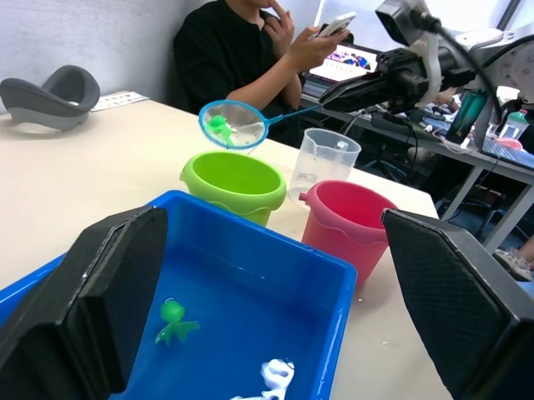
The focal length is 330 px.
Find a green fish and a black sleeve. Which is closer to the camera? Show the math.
Green fish: at (173, 312), depth ≈ 27.4 cm
Black sleeve: at (204, 72), depth ≈ 90.5 cm
Depths: 27.4 < 90.5
Closer: green fish
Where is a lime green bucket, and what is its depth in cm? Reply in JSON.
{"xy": [236, 182], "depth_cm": 44.7}
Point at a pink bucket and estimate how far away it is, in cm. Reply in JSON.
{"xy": [344, 227], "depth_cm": 34.3}
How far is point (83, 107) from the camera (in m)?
0.599
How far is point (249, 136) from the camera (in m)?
0.426
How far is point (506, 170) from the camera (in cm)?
119.3
